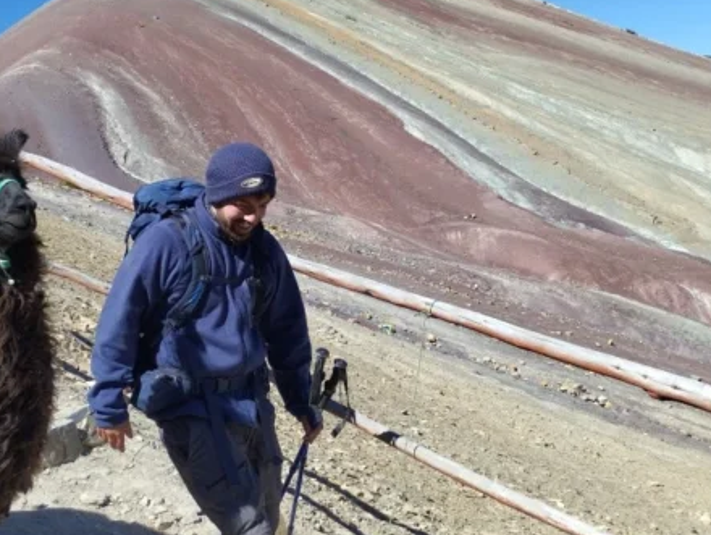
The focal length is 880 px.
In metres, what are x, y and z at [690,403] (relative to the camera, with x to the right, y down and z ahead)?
(1.13, 0.46, 3.15)

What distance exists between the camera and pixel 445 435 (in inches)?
283

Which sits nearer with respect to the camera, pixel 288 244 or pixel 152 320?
pixel 152 320

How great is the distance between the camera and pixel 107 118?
647 inches

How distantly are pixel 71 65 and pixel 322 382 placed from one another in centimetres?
1598

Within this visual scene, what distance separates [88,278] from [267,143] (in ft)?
40.5

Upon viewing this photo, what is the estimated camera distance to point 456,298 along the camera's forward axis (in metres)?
11.9

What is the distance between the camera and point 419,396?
8040 mm

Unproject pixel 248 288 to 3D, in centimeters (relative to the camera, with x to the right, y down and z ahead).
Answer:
(-37, 7, 301)

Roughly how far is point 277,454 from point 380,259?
9.81 metres

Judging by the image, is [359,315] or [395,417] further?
[359,315]

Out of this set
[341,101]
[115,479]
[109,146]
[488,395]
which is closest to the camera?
[115,479]

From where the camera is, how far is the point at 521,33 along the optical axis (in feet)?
95.1

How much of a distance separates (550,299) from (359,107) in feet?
27.1

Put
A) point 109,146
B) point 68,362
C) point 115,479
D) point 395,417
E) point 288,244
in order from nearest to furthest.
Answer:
point 115,479
point 68,362
point 395,417
point 288,244
point 109,146

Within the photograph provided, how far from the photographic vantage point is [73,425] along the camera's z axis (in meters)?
4.47

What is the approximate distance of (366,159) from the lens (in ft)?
58.6

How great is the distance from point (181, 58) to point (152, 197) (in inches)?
688

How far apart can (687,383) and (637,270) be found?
12236 mm

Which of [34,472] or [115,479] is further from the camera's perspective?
[115,479]

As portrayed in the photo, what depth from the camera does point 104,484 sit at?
4349 millimetres

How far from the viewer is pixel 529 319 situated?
12.2 meters

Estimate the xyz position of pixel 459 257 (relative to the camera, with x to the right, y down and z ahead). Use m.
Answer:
(1.71, -0.17, 14.90)
